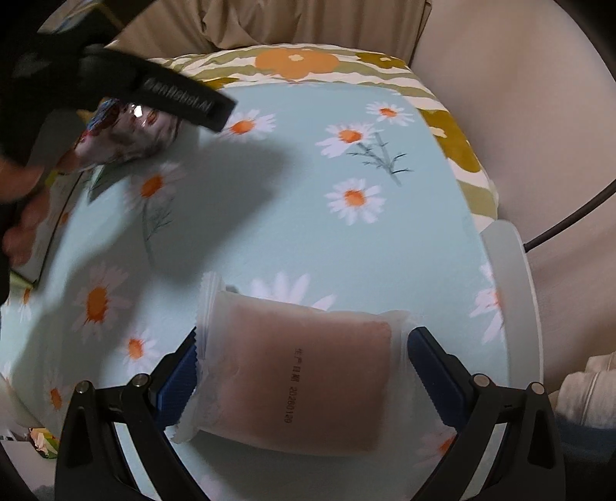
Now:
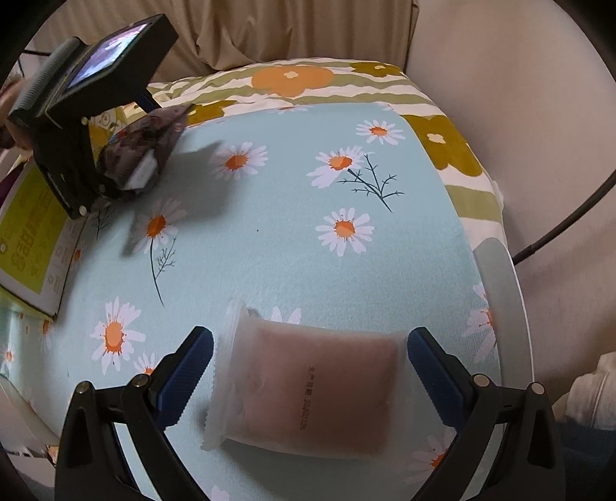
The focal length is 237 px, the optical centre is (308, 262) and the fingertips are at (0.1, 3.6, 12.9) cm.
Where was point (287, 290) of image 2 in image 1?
[294, 254]
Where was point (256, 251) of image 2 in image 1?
[262, 214]
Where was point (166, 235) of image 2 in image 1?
[163, 195]
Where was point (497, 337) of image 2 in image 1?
[504, 320]
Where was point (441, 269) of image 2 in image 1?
[449, 246]
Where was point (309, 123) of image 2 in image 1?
[319, 98]
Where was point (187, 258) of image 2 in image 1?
[185, 218]
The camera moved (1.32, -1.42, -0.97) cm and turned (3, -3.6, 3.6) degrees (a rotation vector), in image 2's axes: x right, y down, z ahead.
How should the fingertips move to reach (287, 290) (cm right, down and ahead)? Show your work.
Match in image 1: (294, 254)
Lens distortion: small
Corrected for the turn = (294, 254) rotated by (-3, 3.6, -3.6) degrees = (309, 267)
Shift in y = 267 − 290 = -23 px
Pixels from centre = 267 − 262 = 5 px
Depth = (focal length × move down − pixels from centre × move ahead) ÷ shift = (237 × (-1.42) − 5 × (-0.97)) ÷ (-23) = (-336.54 − (-4.85)) ÷ (-23) = -331.69 ÷ (-23) = 14.4 cm
Right of the camera = (x − centre x) × depth ÷ focal length = (287 − 308) × 14.4 ÷ 237 = -1.3 cm
Down from the camera = (y − centre y) × depth ÷ focal length = (290 − 262) × 14.4 ÷ 237 = 1.7 cm
From the fingertips = (right, down, depth) − fingertips = (-1.3, 1.7, 14.4) − (0.1, 3.6, 12.9) = (-1.4, -1.9, 1.5) cm
Between the fingers? no
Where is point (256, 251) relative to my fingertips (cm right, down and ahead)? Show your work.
Match in image 1: (262, 214)
Lens distortion: too large to triangulate
Estimated depth ≈ 16.0 cm
Right of the camera = (x − centre x) × depth ÷ focal length = (256 − 308) × 16.0 ÷ 237 = -3.5 cm
Down from the camera = (y − centre y) × depth ÷ focal length = (251 − 262) × 16.0 ÷ 237 = -0.7 cm
From the fingertips = (right, down, depth) − fingertips = (-3.5, -0.7, 16.0) − (0.1, 3.6, 12.9) = (-3.6, -4.3, 3.1) cm
Between the fingers? no
